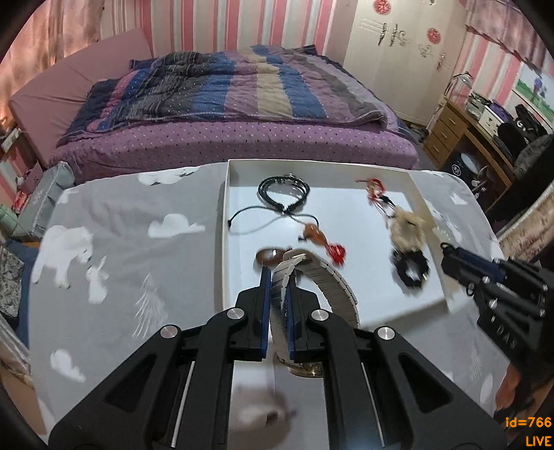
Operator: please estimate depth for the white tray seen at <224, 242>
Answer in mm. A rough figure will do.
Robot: 230
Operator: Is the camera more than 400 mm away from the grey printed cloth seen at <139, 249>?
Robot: no
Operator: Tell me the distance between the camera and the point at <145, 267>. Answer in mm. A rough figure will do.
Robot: 222
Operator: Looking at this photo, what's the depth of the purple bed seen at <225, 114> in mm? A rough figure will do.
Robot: 865
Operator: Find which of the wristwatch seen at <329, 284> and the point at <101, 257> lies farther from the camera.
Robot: point at <101, 257>
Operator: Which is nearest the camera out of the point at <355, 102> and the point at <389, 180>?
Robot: point at <389, 180>
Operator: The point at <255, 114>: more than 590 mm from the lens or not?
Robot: yes
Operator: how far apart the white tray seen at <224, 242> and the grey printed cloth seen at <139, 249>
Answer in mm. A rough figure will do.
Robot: 121
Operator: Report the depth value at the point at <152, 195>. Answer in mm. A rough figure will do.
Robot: 281
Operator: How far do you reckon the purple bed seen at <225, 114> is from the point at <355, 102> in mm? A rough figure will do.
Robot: 719
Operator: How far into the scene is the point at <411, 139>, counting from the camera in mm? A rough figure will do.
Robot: 1004
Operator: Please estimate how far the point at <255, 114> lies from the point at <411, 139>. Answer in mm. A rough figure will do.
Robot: 896
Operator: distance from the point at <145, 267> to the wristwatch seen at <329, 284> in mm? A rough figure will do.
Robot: 219
